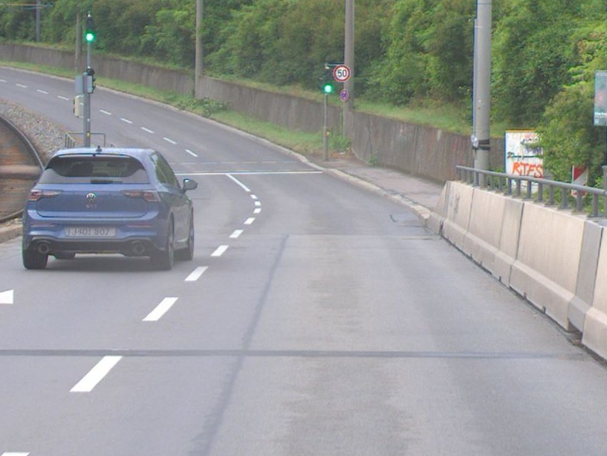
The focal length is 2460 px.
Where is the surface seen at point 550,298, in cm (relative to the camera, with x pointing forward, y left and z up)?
(2324, -233, -66)

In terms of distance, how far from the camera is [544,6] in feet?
204

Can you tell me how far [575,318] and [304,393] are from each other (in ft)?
21.3

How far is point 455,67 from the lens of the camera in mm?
74905

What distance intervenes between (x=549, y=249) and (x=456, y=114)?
4810cm

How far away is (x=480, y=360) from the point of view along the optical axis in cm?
1701

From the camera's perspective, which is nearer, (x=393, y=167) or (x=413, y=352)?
(x=413, y=352)

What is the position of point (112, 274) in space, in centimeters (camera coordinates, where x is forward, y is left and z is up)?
(2677, 207, -50)

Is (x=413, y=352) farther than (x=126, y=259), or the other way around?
(x=126, y=259)

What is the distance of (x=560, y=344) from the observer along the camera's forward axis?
1839 cm

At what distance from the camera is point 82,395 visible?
14617mm

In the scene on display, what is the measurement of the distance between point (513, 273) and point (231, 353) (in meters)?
10.3

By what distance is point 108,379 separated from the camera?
51.2 feet

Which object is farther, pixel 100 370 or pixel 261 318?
pixel 261 318

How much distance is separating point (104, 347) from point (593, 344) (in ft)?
12.0

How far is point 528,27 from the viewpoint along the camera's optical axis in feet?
205

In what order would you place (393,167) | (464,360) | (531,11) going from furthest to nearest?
(393,167), (531,11), (464,360)

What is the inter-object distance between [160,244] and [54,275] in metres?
2.05

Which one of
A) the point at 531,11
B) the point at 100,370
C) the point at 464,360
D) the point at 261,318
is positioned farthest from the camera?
the point at 531,11

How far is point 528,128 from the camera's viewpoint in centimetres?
5962

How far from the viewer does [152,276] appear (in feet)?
89.1

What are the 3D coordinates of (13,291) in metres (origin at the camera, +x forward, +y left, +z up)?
(23.85, 2.80, -0.61)

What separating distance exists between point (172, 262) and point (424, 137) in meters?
48.9
